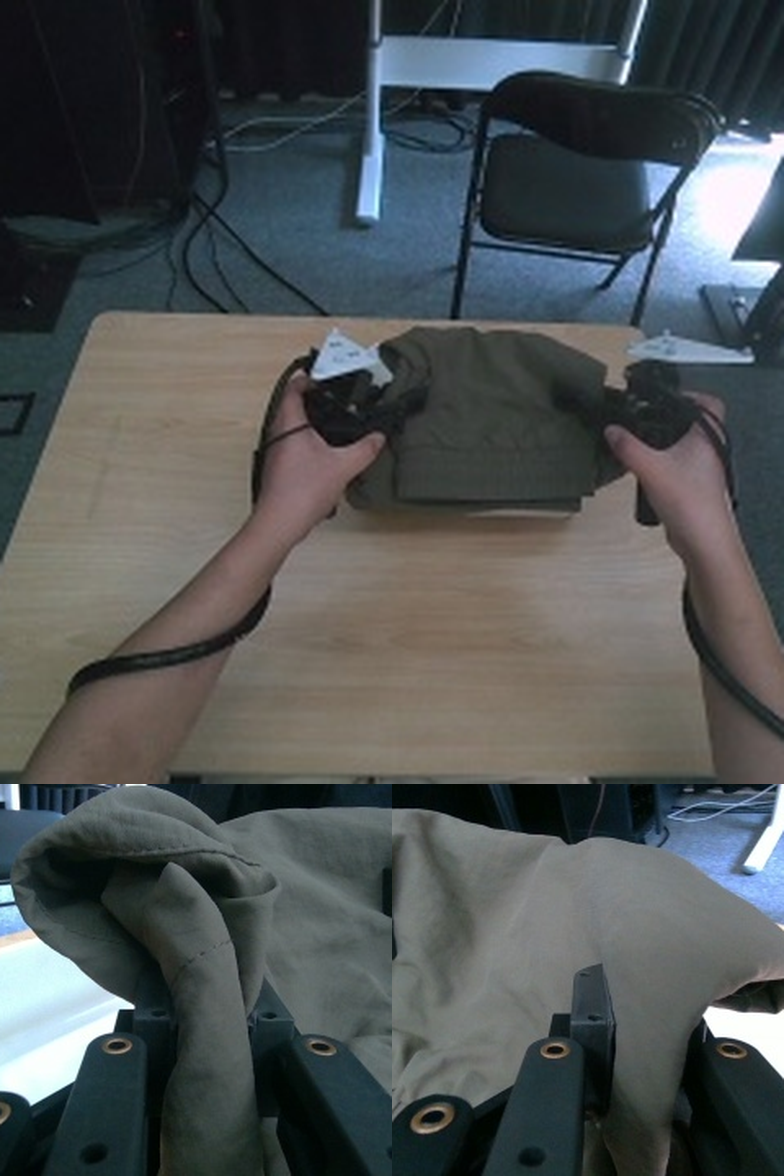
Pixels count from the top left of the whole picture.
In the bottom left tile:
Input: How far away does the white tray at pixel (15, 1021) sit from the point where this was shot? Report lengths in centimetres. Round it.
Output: 29 cm.
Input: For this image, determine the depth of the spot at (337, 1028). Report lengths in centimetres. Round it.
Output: It's 15 cm away.
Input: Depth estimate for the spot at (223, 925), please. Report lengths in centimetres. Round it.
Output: Close to 8 cm.
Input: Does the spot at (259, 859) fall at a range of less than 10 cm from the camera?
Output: No.
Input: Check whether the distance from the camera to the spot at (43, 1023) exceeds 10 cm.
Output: Yes.
